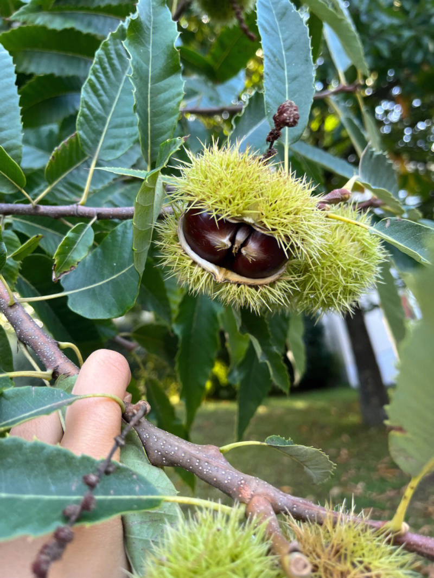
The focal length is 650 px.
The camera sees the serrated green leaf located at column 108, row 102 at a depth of 400 millimetres.
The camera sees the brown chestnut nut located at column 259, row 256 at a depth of 338 millimetres.
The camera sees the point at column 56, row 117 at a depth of 517 millimetres.
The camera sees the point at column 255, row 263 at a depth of 340 millimetres.
